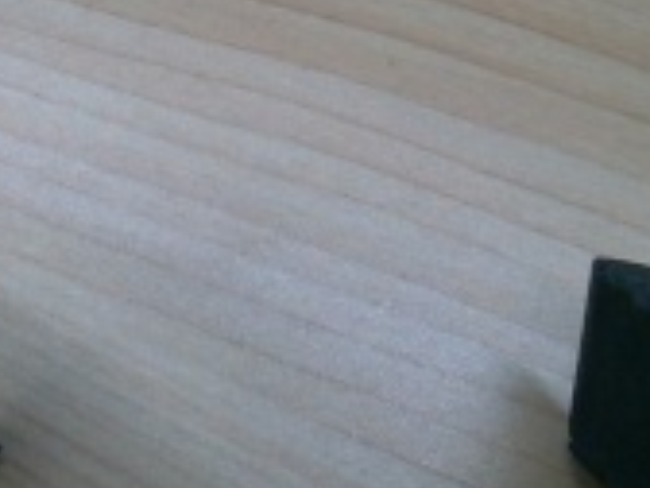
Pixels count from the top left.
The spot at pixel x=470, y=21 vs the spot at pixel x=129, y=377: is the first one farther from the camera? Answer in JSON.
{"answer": true}
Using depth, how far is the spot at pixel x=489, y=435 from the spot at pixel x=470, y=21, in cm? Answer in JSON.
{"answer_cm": 7.1}
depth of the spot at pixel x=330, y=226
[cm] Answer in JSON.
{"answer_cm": 12.1}
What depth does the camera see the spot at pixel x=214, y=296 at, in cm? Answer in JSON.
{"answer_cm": 11.4}
